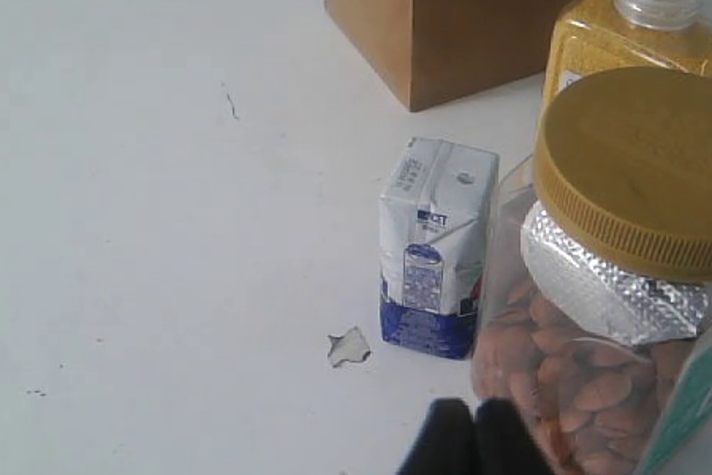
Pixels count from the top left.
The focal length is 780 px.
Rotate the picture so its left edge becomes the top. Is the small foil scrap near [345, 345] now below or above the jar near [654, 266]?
Above.
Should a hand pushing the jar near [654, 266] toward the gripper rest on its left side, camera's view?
No.
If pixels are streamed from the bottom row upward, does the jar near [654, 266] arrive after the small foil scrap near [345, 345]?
Yes.
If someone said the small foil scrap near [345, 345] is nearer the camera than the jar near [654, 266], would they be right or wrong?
Wrong.
